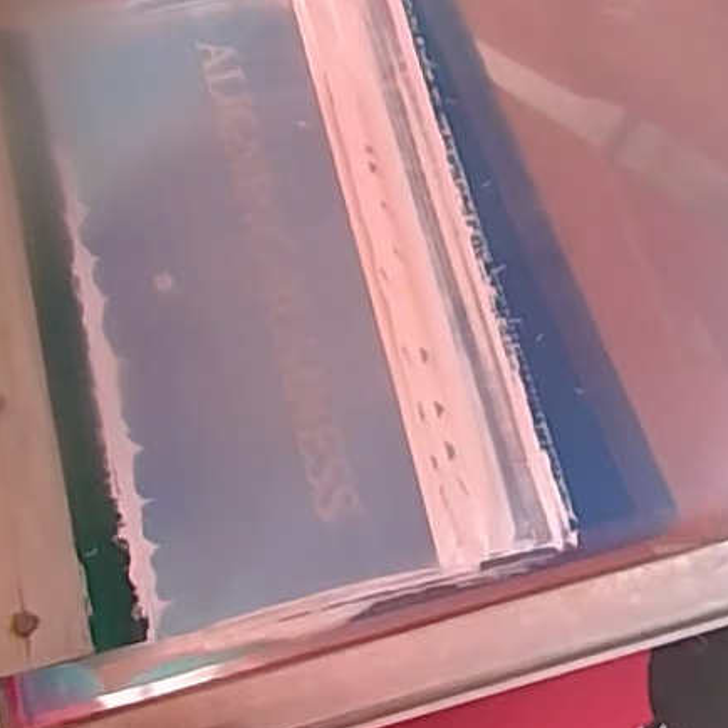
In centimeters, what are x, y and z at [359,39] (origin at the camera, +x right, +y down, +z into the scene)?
(-0.3, -19.1, 56.6)

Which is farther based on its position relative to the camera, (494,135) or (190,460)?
(494,135)

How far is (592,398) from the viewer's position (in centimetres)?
51.1

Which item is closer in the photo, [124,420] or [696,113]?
[124,420]

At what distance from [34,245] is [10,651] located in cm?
20.0

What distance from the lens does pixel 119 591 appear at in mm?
453

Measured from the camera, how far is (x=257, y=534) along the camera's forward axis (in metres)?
0.478

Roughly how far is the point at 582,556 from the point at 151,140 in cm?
31.6

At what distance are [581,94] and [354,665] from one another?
17.46 inches

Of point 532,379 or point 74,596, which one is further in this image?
point 532,379

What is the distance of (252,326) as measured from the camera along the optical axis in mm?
514

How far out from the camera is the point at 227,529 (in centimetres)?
47.8

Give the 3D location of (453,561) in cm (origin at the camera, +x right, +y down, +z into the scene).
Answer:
(4.3, 9.5, 47.4)

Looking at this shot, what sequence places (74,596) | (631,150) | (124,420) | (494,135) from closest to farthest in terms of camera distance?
(74,596), (124,420), (494,135), (631,150)

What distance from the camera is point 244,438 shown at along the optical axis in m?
0.492

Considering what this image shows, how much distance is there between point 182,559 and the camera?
0.472 meters

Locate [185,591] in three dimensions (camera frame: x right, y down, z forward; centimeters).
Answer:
(-8.6, 10.9, 46.7)

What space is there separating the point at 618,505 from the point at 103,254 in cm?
29.7

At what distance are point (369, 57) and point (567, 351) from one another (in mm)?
206

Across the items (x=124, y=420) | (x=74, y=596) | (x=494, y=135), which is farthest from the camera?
(x=494, y=135)

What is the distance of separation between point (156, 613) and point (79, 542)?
49mm

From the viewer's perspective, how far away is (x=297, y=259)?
1.721 ft

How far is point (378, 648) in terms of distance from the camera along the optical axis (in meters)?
0.440
